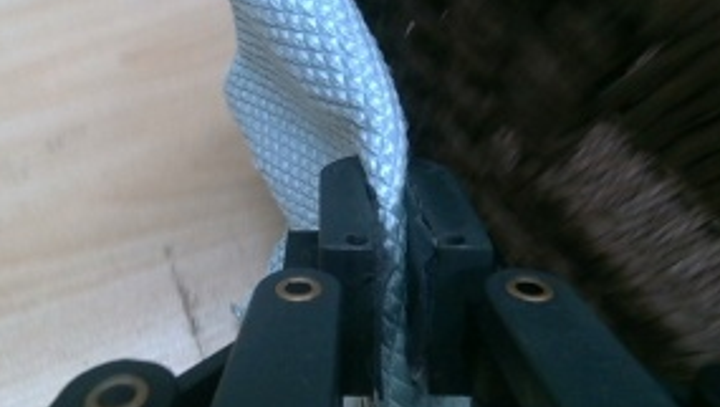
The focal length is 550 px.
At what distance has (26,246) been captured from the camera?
163mm

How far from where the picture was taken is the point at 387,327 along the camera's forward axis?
3.61 inches

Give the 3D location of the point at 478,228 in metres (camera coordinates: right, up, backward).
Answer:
(0.018, -0.004, -0.084)

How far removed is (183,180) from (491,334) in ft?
0.43

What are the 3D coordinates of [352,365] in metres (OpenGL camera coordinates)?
(-0.001, -0.023, -0.081)

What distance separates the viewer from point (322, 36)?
0.10 m

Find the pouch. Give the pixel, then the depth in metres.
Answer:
(301, 59), 0.103 metres

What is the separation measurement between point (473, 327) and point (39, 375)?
5.01 inches

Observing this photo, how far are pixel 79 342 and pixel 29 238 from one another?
39mm

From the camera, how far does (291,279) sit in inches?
2.93

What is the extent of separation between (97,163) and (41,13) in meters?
0.08

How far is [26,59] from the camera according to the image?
19.5 centimetres

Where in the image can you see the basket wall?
(610, 59)

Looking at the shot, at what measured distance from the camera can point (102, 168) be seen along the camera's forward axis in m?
0.18

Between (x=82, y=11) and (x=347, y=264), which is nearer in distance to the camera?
(x=347, y=264)

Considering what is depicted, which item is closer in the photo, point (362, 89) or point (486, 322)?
point (486, 322)

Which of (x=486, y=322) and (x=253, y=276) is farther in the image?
(x=253, y=276)

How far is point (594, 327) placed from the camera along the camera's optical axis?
0.218 feet

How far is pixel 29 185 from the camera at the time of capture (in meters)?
0.17
